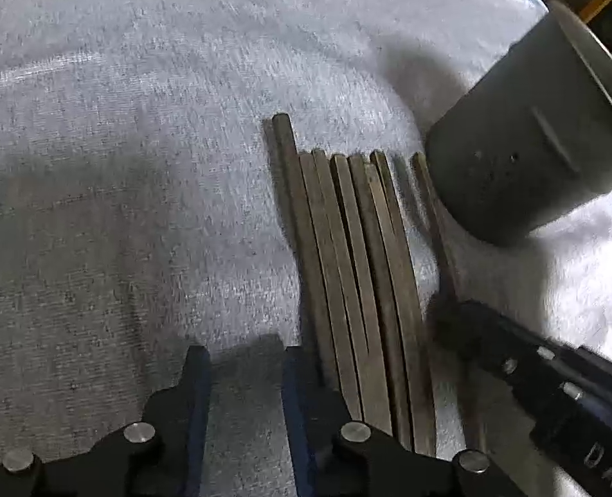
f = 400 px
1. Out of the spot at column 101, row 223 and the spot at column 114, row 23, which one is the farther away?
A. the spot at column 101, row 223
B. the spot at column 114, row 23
B
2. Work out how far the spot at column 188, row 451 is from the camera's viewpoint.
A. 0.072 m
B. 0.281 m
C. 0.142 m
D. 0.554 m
A
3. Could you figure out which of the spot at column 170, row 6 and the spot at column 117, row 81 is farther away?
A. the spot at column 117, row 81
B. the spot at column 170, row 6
B
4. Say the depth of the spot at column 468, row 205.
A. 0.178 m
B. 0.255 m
A
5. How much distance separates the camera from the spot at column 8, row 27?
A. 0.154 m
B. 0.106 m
A
